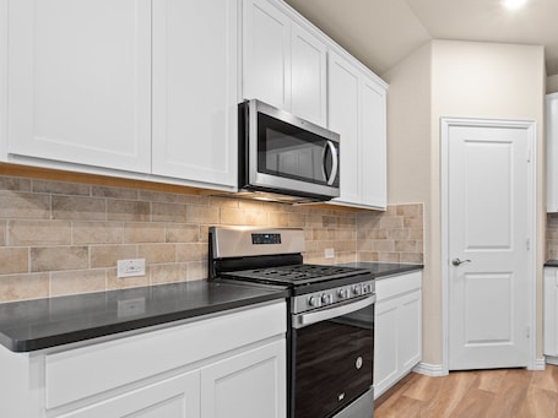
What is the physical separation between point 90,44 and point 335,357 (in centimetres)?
171

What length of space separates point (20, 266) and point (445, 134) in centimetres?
295

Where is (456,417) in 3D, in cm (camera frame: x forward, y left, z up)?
(231, -111, -130)

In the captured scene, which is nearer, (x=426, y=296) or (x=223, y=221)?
(x=223, y=221)

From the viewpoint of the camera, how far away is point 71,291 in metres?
1.63

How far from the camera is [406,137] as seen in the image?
130 inches

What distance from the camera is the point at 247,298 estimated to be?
5.05ft

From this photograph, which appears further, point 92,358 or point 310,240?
point 310,240

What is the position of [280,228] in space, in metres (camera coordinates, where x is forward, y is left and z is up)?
(2.61, -0.01, -0.13)

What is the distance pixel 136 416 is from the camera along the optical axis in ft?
3.95

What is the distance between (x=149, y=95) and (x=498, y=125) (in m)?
2.79

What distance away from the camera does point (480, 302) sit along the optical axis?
3077mm

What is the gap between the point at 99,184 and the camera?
68.2 inches

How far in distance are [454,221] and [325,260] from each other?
111 centimetres

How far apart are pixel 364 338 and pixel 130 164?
1.56m

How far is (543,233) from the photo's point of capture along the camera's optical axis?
312 cm

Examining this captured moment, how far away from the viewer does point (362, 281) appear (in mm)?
2212

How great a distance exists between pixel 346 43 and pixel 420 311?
2.19 meters

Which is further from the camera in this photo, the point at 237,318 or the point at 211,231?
the point at 211,231

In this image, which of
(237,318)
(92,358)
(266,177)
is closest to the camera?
(92,358)

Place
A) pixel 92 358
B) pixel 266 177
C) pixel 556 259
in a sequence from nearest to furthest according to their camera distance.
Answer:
pixel 92 358, pixel 266 177, pixel 556 259

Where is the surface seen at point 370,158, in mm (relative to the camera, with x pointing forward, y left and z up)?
(3100, -738, 398)

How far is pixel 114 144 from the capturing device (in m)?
1.50
